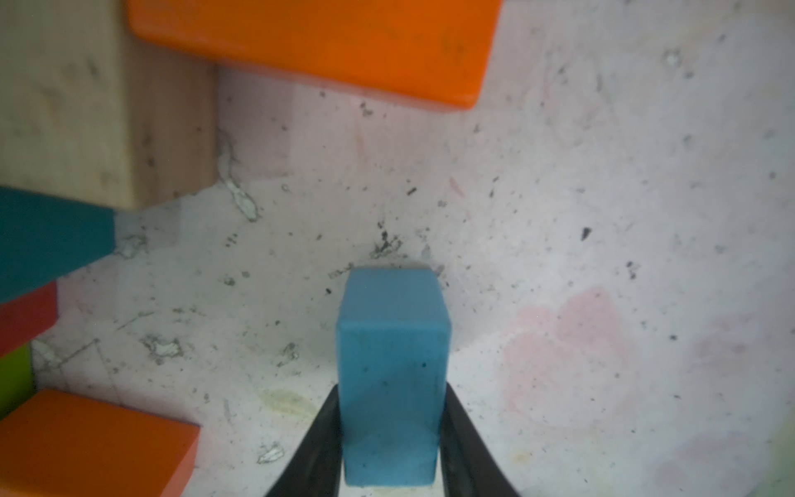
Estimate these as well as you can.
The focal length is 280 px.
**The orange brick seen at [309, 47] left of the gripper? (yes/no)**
Yes.

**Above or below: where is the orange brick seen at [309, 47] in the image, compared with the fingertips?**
Above.

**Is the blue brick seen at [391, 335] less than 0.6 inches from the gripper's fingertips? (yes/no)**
No.

